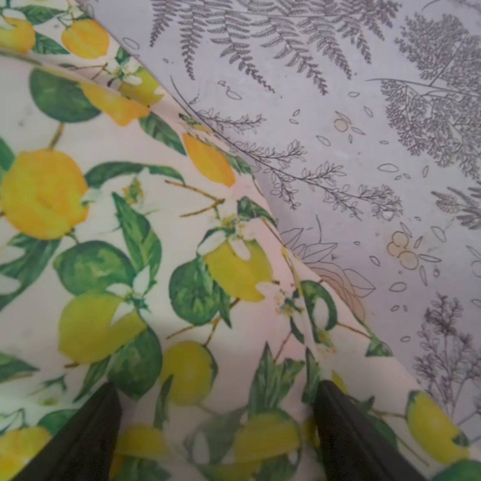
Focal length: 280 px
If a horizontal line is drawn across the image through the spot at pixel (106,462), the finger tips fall above it.
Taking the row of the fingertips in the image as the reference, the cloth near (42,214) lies above it.
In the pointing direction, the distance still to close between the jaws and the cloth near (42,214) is 1.6 centimeters.
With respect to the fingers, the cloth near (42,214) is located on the left.
